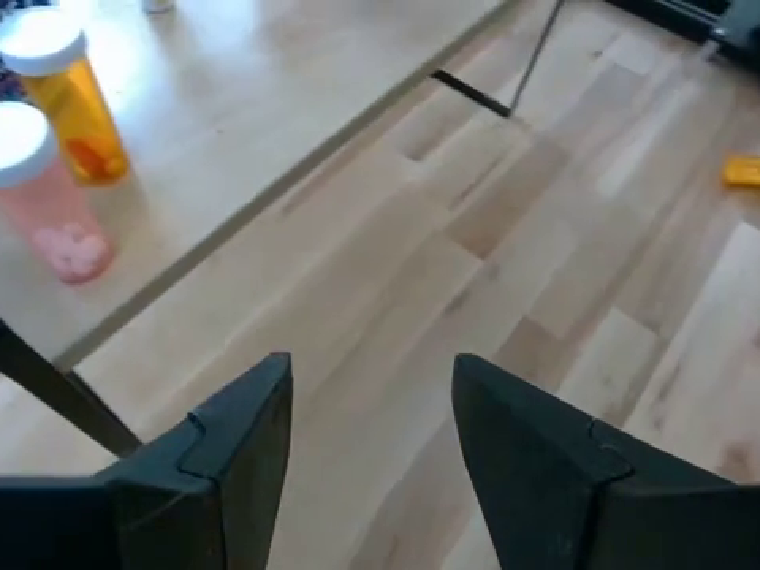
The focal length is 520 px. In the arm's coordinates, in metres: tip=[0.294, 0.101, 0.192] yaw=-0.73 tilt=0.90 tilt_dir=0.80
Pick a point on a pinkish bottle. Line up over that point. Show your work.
Pinkish bottle: pixel (34, 190)
Where the gripper would land: (340, 517)
Error right in the image: about -0.096 m
Error up in the image: about 0.059 m
Image right, in the arm's axes = (cos(yaw), sin(yaw)) = (cos(-0.73), sin(-0.73)) = (0.745, -0.667)
Image up, in the arm's axes = (-sin(yaw), cos(yaw)) = (0.667, 0.745)
Move = error right * image right + error up * image up = -0.096 * (0.745, -0.667) + 0.059 * (0.667, 0.745) = (-0.032, 0.108) m
Goal = tip + move = (0.294, 0.101) + (-0.032, 0.108) = (0.262, 0.209) m
Length of the move = sqrt((-0.032)^2 + 0.108^2) = 0.113 m
Already lined up (within 0.02 m)? 0.113 >= 0.02, so no
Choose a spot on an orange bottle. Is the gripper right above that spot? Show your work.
Orange bottle: pixel (72, 95)
Where the gripper would land: (340, 517)
Error right in the image: about -0.098 m
Error up in the image: about 0.104 m
Image right, in the arm's axes = (cos(yaw), sin(yaw)) = (cos(-0.73), sin(-0.73)) = (0.745, -0.667)
Image up, in the arm's axes = (-sin(yaw), cos(yaw)) = (0.667, 0.745)
Move = error right * image right + error up * image up = -0.098 * (0.745, -0.667) + 0.104 * (0.667, 0.745) = (-0.004, 0.143) m
Goal = tip + move = (0.294, 0.101) + (-0.004, 0.143) = (0.290, 0.244) m
Length of the move = sqrt((-0.004)^2 + 0.143^2) = 0.143 m
Lined up (within 0.02 m)? 0.143 >= 0.02, so no
